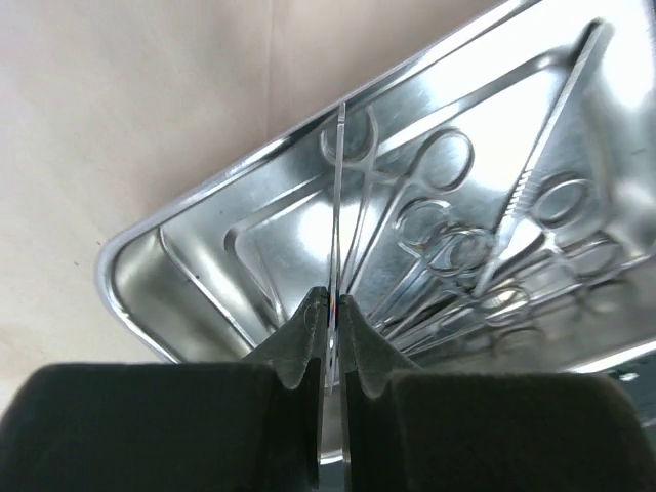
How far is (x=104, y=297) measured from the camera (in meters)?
0.159

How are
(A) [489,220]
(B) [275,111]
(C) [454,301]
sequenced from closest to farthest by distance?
(B) [275,111], (A) [489,220], (C) [454,301]

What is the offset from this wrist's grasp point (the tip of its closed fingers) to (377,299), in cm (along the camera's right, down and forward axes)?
(2.4, 0.8, 6.4)

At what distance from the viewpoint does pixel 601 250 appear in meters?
0.197

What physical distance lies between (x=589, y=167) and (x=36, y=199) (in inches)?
9.91

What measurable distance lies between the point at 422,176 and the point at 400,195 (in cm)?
1.3

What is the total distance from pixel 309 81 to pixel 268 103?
0.019 metres

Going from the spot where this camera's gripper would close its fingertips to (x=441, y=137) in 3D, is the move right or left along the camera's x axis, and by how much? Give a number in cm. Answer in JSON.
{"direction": "right", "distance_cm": 4.6}

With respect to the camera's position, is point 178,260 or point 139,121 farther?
point 178,260

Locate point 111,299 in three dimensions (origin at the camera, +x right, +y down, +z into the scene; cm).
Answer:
(-9.0, 2.0, 16.0)

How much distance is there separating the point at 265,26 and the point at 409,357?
0.183m

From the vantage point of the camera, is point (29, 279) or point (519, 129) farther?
point (29, 279)

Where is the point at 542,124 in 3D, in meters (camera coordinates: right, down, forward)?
(0.087, -0.052, 0.166)

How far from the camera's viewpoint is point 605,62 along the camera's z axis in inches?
6.03

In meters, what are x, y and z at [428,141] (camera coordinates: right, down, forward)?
(0.040, -0.046, 0.170)

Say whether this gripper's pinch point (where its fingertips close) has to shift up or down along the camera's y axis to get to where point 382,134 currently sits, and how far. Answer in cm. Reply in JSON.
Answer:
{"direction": "up", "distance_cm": 6.7}

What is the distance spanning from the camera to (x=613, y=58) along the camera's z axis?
15.3 centimetres

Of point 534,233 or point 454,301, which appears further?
point 454,301

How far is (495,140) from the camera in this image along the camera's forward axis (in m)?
0.169

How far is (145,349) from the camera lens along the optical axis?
23.2 centimetres

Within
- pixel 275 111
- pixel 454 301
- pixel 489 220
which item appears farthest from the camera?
pixel 454 301

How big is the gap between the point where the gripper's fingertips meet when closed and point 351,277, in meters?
0.057

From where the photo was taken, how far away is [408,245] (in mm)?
195

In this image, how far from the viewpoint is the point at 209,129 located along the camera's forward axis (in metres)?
0.167

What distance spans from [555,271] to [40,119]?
247 mm

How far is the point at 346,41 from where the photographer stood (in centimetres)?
15.0
